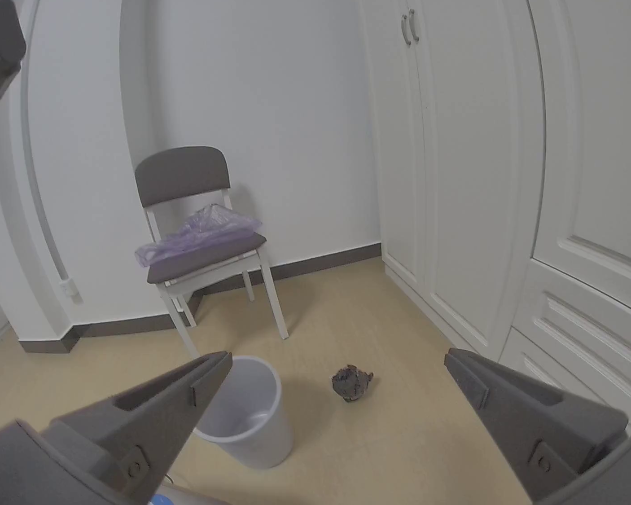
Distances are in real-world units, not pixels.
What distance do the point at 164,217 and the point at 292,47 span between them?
41.76 inches

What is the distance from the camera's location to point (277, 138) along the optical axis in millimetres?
1108

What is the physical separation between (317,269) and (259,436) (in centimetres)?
106.3

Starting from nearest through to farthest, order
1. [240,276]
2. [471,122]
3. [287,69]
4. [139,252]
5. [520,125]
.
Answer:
[520,125] < [471,122] < [139,252] < [287,69] < [240,276]

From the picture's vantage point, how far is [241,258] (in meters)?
0.75

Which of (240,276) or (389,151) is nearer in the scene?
(389,151)

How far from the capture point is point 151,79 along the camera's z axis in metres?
0.86

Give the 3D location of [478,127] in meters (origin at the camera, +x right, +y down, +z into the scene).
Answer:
(0.375, -0.288, 0.417)

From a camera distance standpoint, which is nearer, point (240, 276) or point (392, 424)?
point (392, 424)

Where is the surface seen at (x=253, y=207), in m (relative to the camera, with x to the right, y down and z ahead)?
(-0.332, -0.237, 1.217)

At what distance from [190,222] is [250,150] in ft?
1.62

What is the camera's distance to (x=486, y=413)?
0.06 meters

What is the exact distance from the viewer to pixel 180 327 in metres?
0.68

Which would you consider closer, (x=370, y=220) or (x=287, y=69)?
(x=287, y=69)

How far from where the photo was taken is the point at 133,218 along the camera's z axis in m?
0.85

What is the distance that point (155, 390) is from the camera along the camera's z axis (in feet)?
0.18

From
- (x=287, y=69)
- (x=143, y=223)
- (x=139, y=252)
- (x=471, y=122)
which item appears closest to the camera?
(x=471, y=122)

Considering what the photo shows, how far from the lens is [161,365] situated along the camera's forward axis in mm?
843

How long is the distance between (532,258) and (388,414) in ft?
1.80

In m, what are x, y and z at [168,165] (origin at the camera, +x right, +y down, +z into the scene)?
(-0.610, -0.346, 0.834)

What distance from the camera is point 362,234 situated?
1.40 m

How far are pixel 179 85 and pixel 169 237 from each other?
0.79m

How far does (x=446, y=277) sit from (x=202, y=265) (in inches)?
30.19
